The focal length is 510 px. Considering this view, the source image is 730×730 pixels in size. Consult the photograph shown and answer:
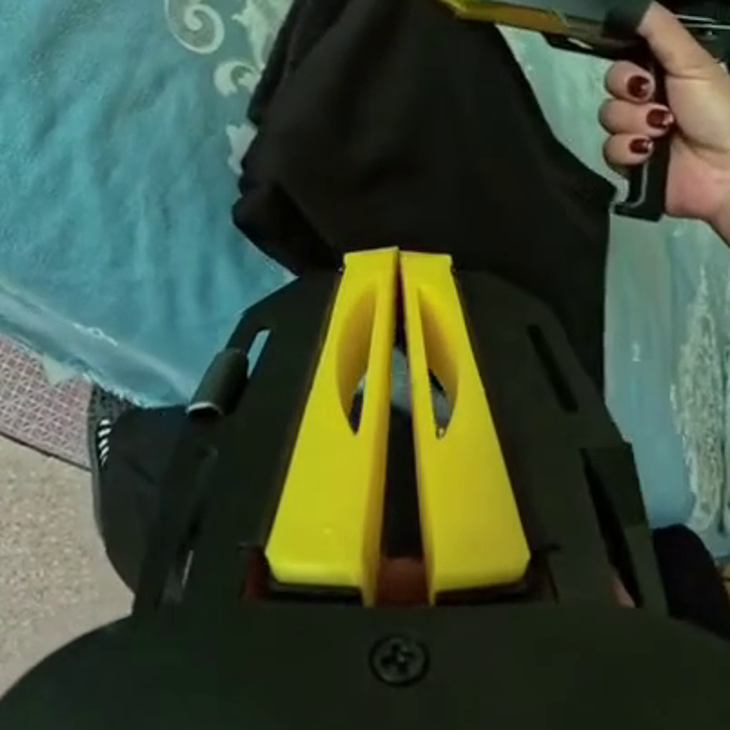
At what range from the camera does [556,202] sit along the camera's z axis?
1.309ft

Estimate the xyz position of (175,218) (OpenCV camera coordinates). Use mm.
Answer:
(-85, -63, 212)

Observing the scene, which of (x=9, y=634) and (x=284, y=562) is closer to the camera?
(x=284, y=562)

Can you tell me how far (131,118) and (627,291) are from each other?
568 mm

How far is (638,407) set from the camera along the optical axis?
0.582 meters

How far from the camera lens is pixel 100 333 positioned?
230 millimetres

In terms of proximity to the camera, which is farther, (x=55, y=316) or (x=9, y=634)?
(x=9, y=634)

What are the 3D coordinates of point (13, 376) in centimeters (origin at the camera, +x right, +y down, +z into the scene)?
(-50.0, 3.4, 63.6)

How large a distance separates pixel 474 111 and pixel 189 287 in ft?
0.707

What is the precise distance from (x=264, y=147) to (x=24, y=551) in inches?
28.49

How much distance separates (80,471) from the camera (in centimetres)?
70.0

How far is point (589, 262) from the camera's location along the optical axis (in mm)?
446

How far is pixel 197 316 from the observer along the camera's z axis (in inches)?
9.20

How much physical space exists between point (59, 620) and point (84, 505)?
0.190m

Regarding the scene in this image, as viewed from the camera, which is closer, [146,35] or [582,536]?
[582,536]

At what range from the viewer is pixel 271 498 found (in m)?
0.075

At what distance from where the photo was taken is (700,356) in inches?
31.88

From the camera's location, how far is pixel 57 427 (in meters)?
0.678

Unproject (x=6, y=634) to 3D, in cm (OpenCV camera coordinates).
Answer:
(-52.5, 41.5, 59.8)

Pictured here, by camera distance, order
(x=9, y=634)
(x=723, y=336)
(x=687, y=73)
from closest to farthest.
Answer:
(x=687, y=73) < (x=9, y=634) < (x=723, y=336)

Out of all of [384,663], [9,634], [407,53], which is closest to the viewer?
[384,663]

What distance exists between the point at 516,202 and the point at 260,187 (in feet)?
0.697

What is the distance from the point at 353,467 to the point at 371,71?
0.771ft
